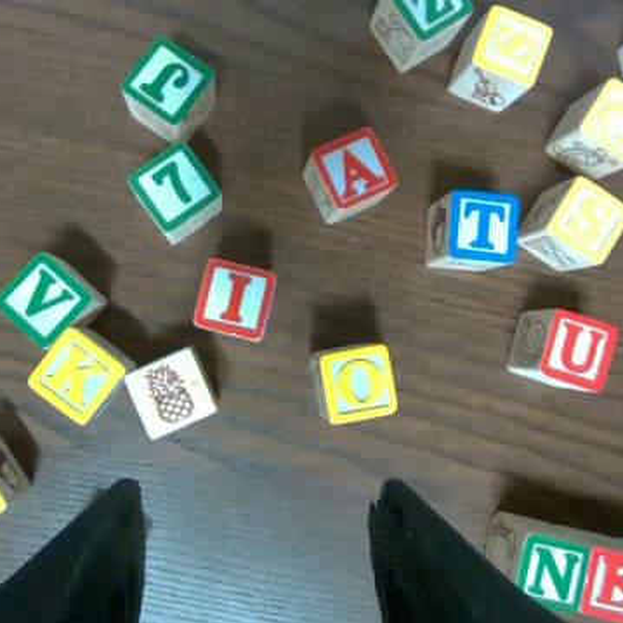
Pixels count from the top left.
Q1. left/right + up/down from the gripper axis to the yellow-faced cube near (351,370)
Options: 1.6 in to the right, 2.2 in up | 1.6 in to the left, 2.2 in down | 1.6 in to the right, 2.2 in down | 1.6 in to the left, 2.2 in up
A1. 1.6 in to the right, 2.2 in down

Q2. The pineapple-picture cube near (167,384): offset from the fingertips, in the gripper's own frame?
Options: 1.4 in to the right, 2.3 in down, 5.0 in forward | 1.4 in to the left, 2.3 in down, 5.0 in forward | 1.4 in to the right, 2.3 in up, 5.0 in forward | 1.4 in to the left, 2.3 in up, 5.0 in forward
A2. 1.4 in to the left, 2.3 in down, 5.0 in forward

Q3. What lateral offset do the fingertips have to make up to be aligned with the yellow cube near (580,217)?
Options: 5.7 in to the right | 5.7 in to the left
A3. 5.7 in to the right

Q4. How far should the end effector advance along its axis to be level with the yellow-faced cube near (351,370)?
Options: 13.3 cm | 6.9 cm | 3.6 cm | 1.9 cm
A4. 13.3 cm

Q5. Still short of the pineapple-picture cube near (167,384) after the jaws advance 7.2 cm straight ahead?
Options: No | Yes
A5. Yes

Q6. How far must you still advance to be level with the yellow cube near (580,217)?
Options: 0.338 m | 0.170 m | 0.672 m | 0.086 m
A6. 0.170 m

